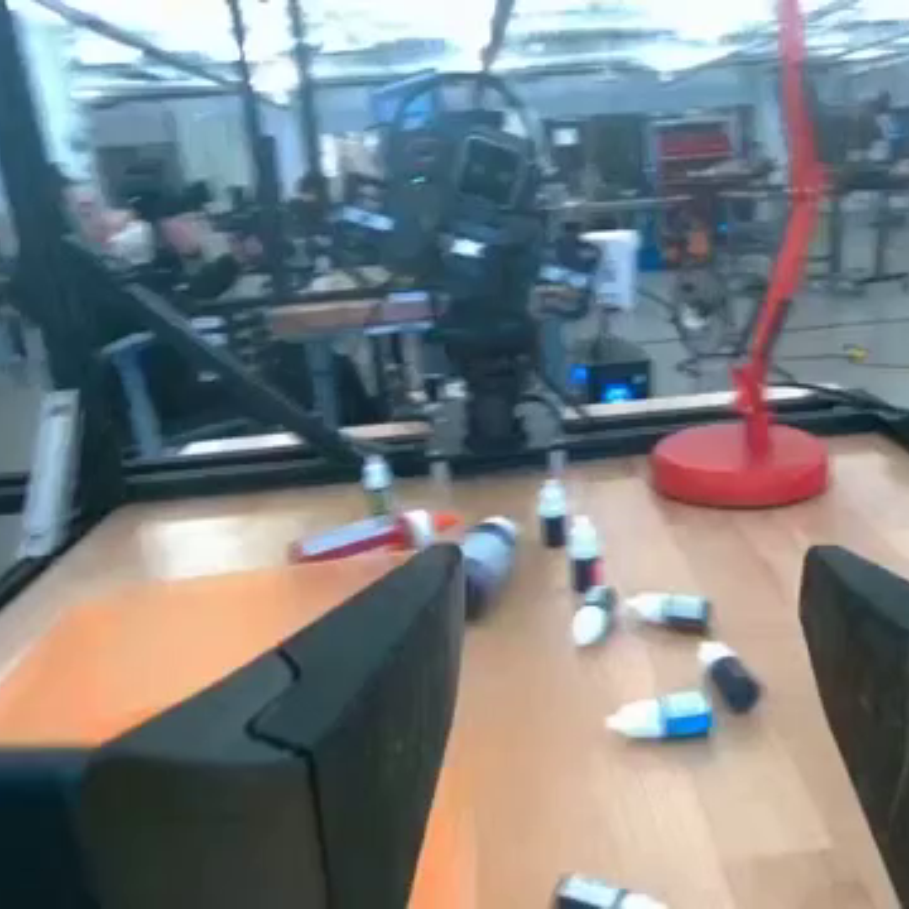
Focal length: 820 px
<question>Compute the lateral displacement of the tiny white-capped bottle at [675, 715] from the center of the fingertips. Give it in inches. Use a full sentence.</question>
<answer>For the fingers to line up with the tiny white-capped bottle at [675, 715], the hand should shift 1.5 in right.</answer>
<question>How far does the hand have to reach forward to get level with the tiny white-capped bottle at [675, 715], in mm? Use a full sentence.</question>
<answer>The along-axis distance from the fingertips to the tiny white-capped bottle at [675, 715] works out to 214 mm.</answer>
